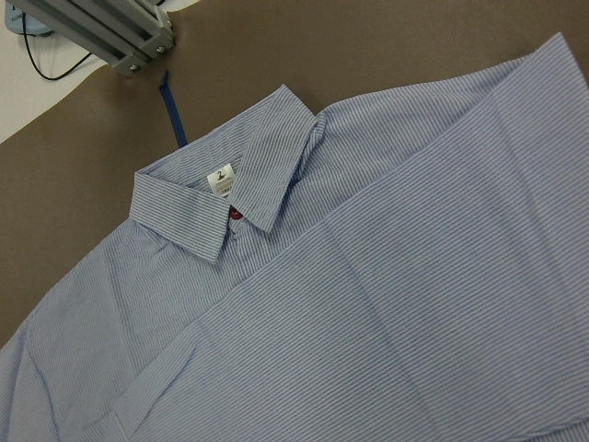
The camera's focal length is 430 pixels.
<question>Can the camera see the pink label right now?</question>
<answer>no</answer>
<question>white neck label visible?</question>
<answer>yes</answer>
